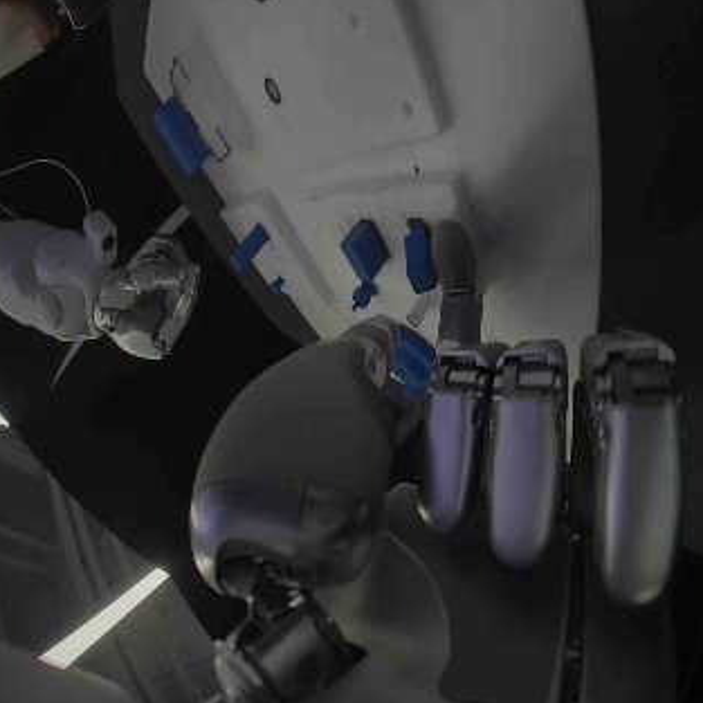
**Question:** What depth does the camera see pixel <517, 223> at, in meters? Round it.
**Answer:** The camera is 0.10 meters from pixel <517, 223>.

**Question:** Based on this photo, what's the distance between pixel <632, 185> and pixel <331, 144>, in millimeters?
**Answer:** Close to 125 millimeters.

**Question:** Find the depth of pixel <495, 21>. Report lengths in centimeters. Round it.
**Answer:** Looks like 6 centimeters.

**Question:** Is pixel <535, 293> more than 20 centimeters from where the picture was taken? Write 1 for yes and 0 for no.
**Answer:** 0

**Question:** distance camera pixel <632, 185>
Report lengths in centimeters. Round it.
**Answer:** Roughly 6 centimeters.

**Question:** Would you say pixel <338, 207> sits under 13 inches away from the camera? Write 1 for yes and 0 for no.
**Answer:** 1

